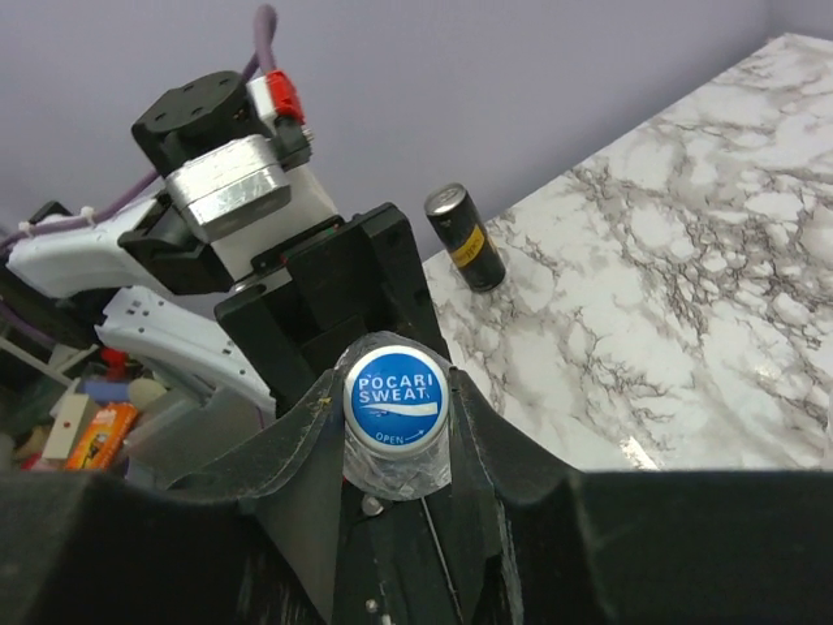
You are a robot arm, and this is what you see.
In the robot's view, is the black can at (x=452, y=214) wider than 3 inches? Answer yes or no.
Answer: no
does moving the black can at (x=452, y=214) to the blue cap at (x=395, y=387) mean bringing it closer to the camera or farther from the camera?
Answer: closer
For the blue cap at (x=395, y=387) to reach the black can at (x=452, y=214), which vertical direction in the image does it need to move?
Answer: up
